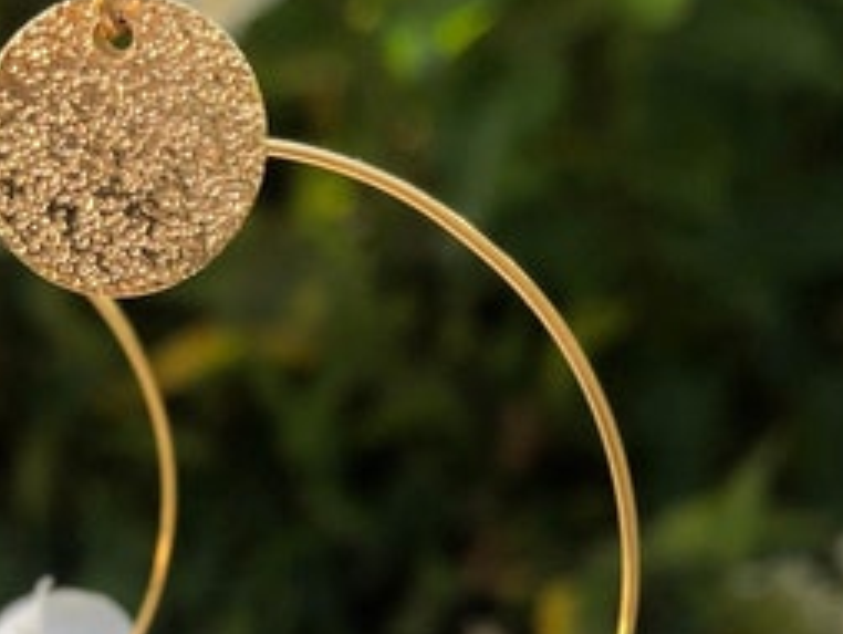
* **the gold textured disc at x=117, y=144 depth (from camera):** 14 centimetres
